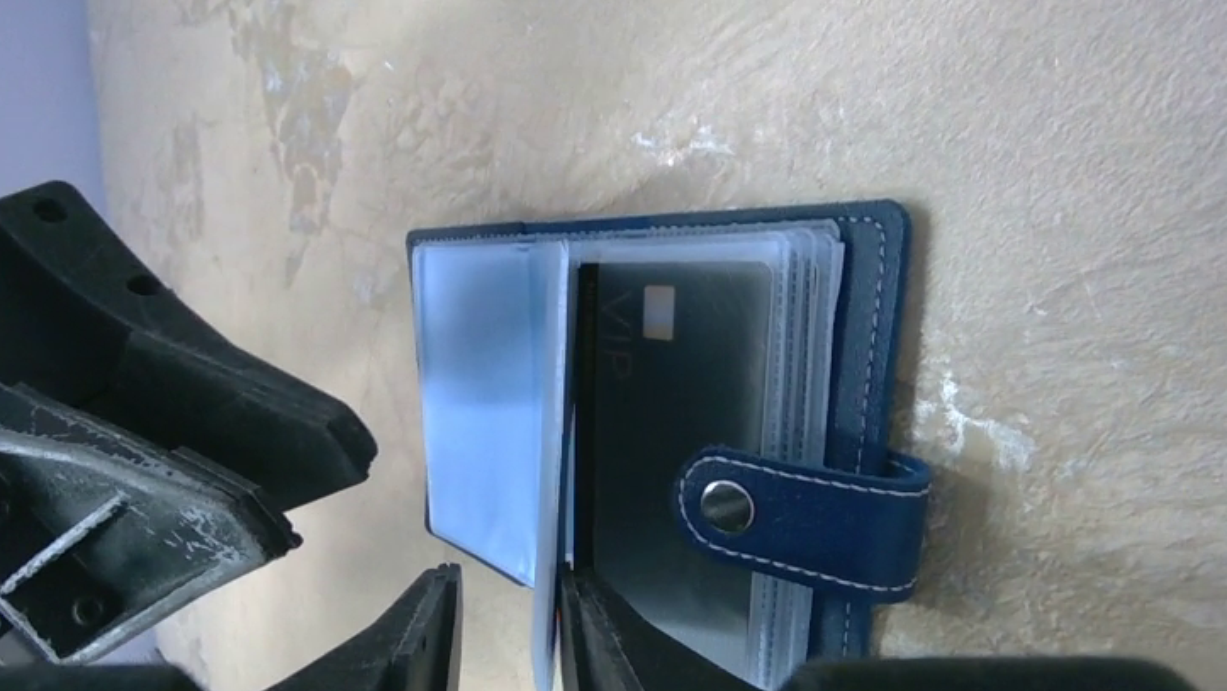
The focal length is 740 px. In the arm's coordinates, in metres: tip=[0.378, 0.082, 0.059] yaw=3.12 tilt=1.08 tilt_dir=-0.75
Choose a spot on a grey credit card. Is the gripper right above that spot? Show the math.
Grey credit card: at (669, 318)
Where the gripper would land: (657, 508)
Gap right in the picture ≈ 0.003 m
Gap up in the picture ≈ 0.044 m
Picture right, in the arm's axes = (cos(yaw), sin(yaw)) = (cos(3.12), sin(3.12)) = (-1.000, 0.022)
Picture up, in the arm's axes = (-sin(yaw), cos(yaw)) = (-0.022, -1.000)
Move = gap right × picture right + gap up × picture up = 0.003 × (-1.000, 0.022) + 0.044 × (-0.022, -1.000) = (-0.004, -0.044) m
Target = tip + move = (0.378, 0.082) + (-0.004, -0.044) = (0.374, 0.038) m
Distance to move = √((-0.004)² + (-0.044)²) = 0.044 m
Lined up (within 0.02 m)? 0.044 ≥ 0.02, so no
